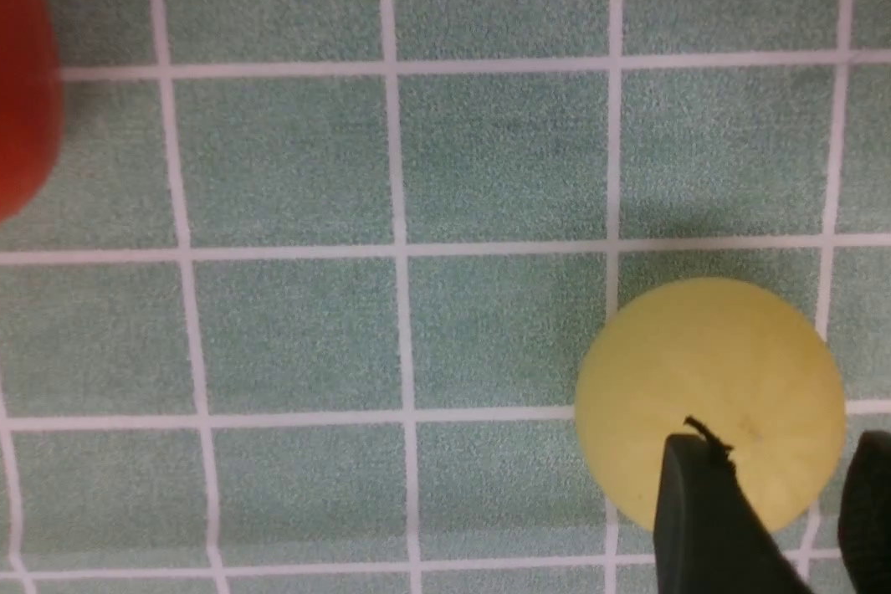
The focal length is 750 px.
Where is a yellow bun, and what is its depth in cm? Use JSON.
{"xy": [711, 354], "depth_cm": 14.5}
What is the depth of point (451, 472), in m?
0.189
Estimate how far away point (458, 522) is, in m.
0.192
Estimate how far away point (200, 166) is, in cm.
17.3
